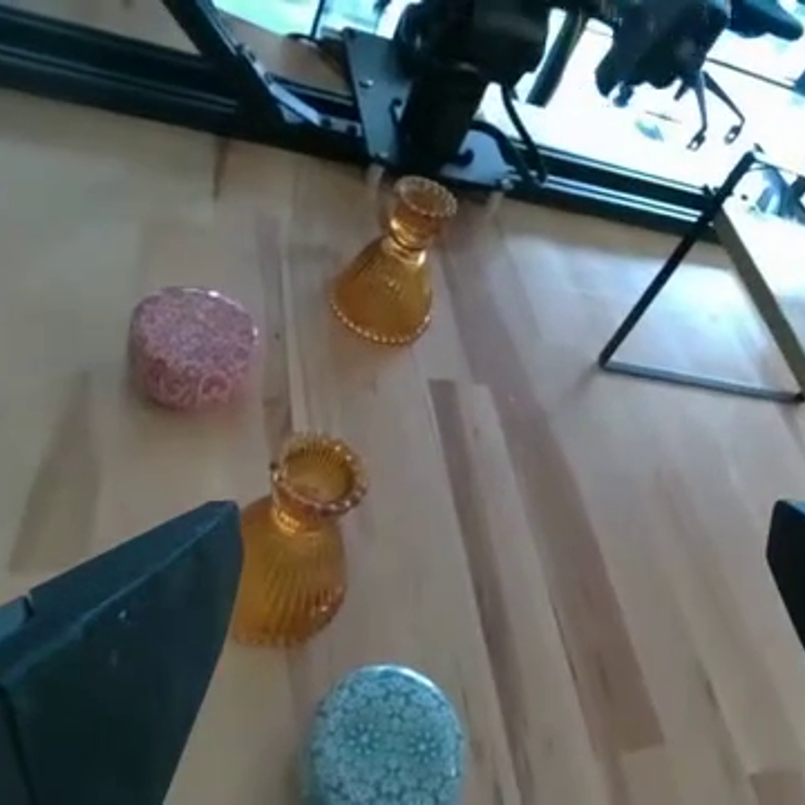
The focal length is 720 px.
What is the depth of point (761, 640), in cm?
42.8
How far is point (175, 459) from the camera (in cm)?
36.1
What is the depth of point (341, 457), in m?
0.29
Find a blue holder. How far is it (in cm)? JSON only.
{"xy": [387, 727], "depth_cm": 27.7}
